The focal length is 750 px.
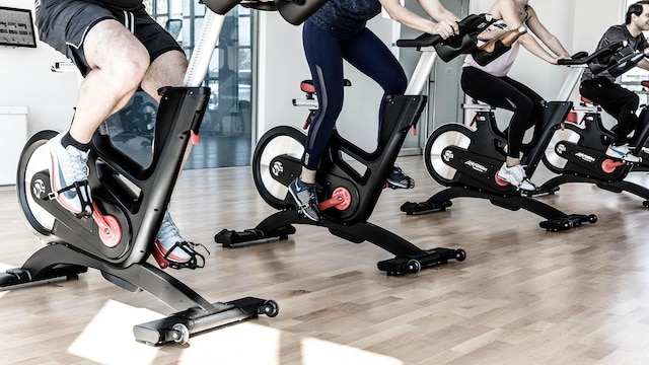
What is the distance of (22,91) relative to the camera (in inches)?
211

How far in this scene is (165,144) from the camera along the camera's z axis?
2031 mm

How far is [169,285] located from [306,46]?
1278mm

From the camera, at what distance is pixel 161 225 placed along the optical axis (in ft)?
7.00

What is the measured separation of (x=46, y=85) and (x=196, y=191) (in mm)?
1413

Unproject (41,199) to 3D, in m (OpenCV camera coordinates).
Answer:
(-0.86, 0.05, 2.26)

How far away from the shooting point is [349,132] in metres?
8.14

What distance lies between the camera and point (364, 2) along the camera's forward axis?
2.80m

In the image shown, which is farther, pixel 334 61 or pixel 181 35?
pixel 181 35

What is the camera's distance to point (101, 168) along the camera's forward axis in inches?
89.0

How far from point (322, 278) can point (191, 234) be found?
103 cm

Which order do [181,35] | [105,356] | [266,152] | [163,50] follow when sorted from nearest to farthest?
[105,356] → [163,50] → [266,152] → [181,35]

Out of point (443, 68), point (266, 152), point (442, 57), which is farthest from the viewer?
point (443, 68)

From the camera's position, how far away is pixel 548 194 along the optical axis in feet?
18.2

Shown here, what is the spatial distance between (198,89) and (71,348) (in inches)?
28.9

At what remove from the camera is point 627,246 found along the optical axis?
3.53 metres

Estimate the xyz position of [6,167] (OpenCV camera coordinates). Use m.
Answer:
(-2.17, -0.10, 5.11)

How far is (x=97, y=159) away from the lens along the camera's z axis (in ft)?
7.41

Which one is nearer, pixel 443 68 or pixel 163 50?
pixel 163 50

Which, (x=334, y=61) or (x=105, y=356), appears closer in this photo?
(x=105, y=356)

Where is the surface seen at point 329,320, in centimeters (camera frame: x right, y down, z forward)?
(1, 40, 218)

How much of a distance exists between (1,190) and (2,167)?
154 mm

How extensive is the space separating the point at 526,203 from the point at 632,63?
1088 millimetres
